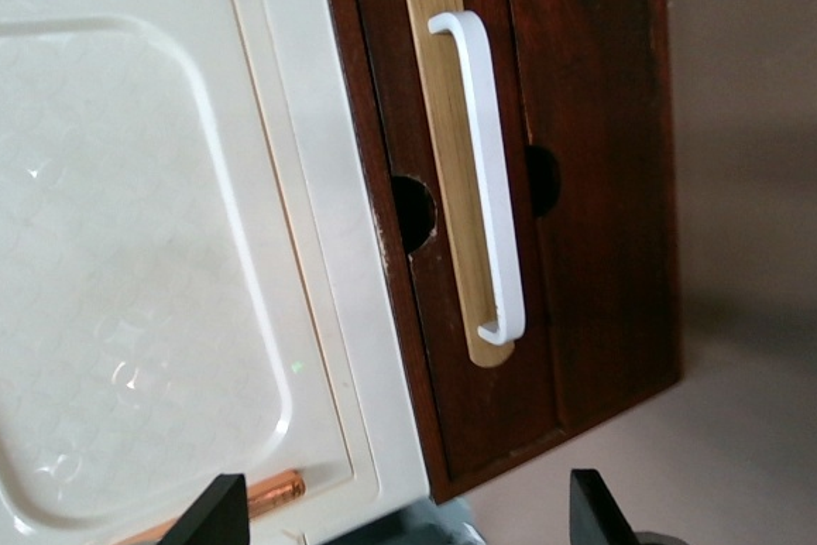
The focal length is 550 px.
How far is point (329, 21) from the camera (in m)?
0.241
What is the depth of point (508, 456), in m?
0.337
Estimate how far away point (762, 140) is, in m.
0.296
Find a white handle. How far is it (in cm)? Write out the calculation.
Position in the image: (464, 26)
Endpoints: (455, 13), (508, 340)
Span in the image = √((508 - 455)² + (340 - 13)²) = 331 px
Real span ≈ 15.6 cm
Depth = focal length · real span / span in the image = 550 · 15.6 / 331 = 25.9 cm
